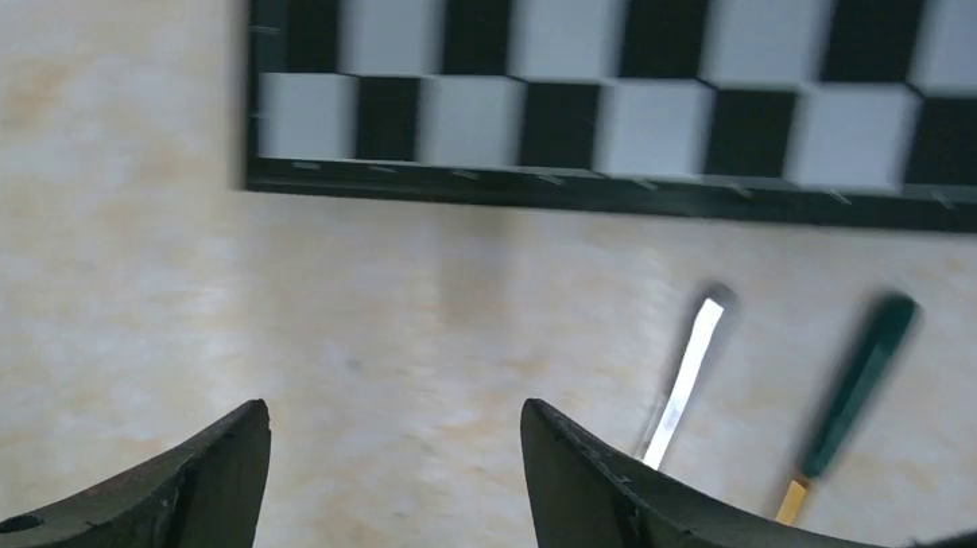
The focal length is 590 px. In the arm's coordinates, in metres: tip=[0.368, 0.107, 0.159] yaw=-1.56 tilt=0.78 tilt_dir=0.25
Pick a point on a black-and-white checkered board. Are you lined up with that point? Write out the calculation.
Black-and-white checkered board: at (801, 94)
Going straight down, the gripper lands at: (462, 336)
Gap right in the image ≈ 0.132 m
Gap up in the image ≈ 0.103 m
Image right, in the arm's axes = (cos(yaw), sin(yaw)) = (cos(-1.56), sin(-1.56)) = (0.011, -1.000)
Image up, in the arm's axes = (-sin(yaw), cos(yaw)) = (1.000, 0.011)
Move = gap right × image right + gap up × image up = 0.132 × (0.011, -1.000) + 0.103 × (1.000, 0.011) = (0.104, -0.131) m
Goal = tip + move = (0.368, 0.107) + (0.104, -0.131) = (0.472, -0.024) m
Distance to move = √(0.104² + (-0.131)²) = 0.167 m
Lined up (within 0.02 m)? 0.167 ≥ 0.02, so no
